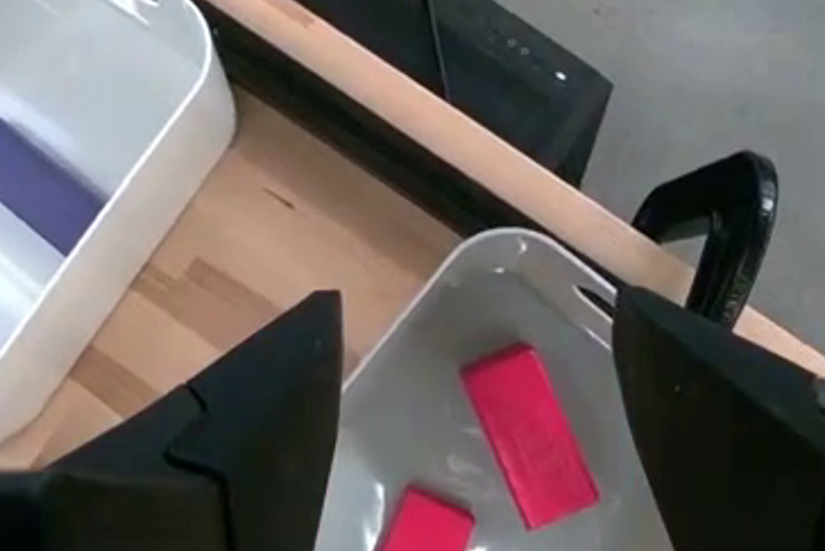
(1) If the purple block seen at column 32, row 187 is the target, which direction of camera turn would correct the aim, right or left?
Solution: left
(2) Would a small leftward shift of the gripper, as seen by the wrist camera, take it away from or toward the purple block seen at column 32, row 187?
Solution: toward
